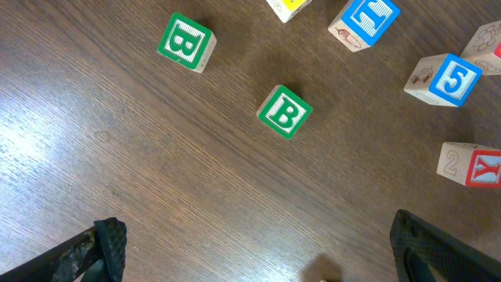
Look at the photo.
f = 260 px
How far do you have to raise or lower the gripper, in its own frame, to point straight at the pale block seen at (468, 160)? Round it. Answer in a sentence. The up/down move of the end effector in its own frame that lines it up with the pale block seen at (468, 160) is 3 centimeters down.
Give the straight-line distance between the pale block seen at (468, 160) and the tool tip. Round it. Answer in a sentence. The pale block seen at (468, 160) lies roughly 20 centimeters from the fingertips.
